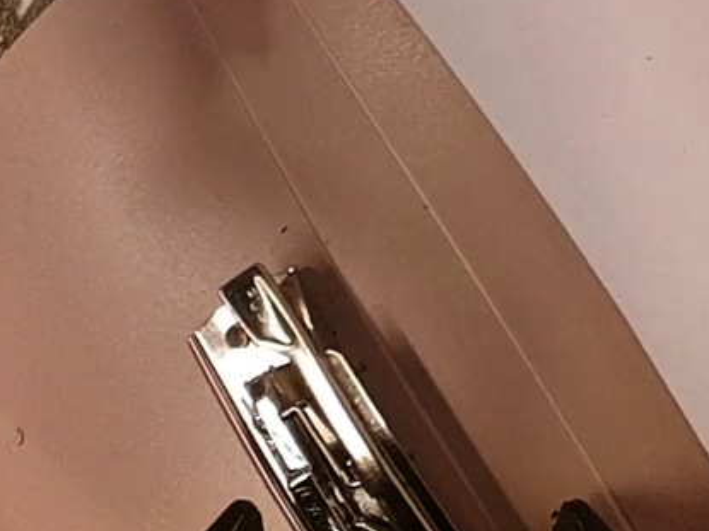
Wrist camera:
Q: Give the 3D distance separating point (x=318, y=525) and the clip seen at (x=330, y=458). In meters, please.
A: 0.014 meters.
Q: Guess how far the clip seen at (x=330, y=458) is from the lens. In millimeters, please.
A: 102 millimeters.
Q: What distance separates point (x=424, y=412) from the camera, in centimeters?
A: 10.3 centimeters.
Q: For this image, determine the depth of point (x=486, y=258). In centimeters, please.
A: 10.0 centimeters.
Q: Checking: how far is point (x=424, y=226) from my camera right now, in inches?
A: 4.1 inches.
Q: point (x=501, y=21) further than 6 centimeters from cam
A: Yes.
